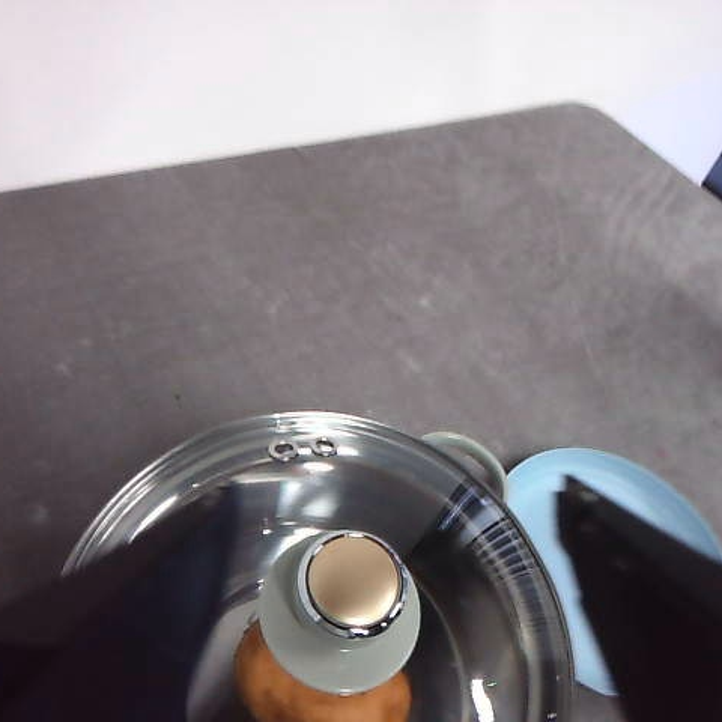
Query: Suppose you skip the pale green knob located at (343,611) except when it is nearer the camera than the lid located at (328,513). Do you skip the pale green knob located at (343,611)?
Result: no
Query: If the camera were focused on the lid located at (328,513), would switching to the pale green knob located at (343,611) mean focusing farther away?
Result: no
